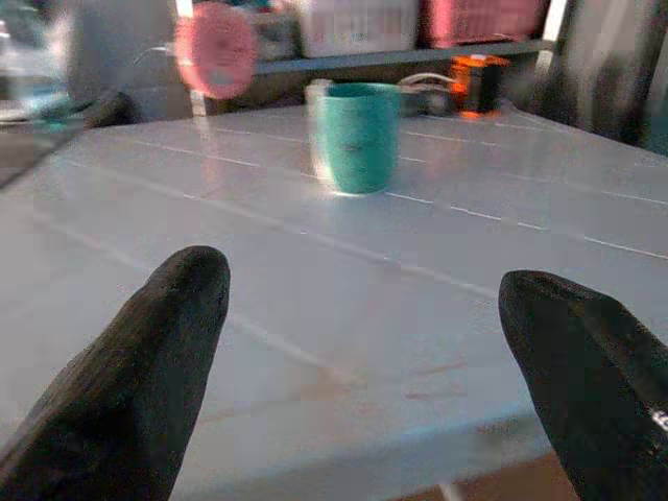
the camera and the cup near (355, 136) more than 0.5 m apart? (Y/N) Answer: N
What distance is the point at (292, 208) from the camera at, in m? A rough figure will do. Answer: 0.40 m
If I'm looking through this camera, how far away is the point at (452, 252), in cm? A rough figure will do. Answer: 31 cm
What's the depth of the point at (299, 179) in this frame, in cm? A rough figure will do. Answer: 47 cm
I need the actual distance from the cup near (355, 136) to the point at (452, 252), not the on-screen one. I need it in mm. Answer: 139 mm
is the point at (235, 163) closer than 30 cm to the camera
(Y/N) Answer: N
